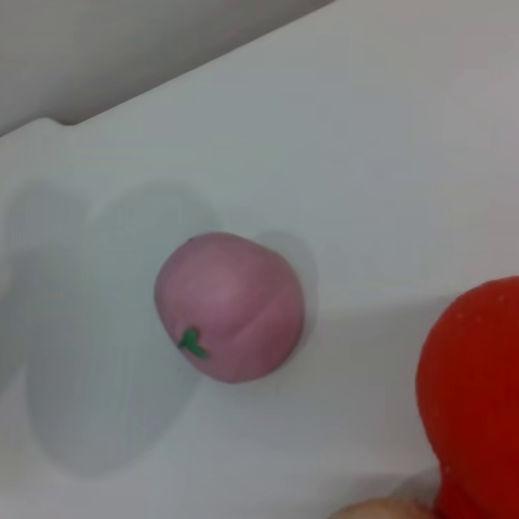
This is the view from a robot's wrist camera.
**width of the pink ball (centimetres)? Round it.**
It measures about 6 centimetres.

